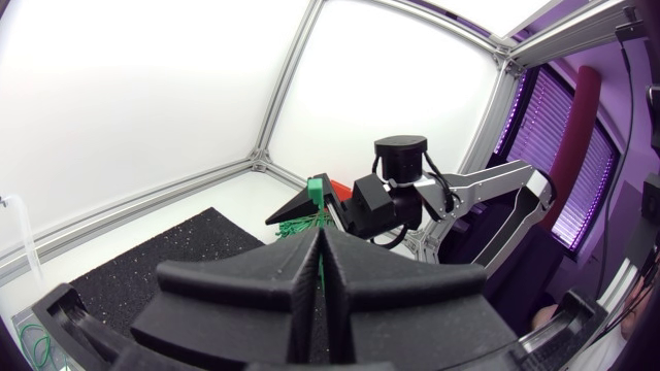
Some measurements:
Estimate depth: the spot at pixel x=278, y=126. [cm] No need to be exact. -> 88 centimeters.
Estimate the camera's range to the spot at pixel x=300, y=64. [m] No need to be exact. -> 0.80 meters.
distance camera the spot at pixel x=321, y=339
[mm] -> 331 millimeters.
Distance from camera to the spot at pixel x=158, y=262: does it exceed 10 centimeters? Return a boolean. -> True
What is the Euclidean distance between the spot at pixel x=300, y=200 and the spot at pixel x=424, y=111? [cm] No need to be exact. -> 59 centimeters.
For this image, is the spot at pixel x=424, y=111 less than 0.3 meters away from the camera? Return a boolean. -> False
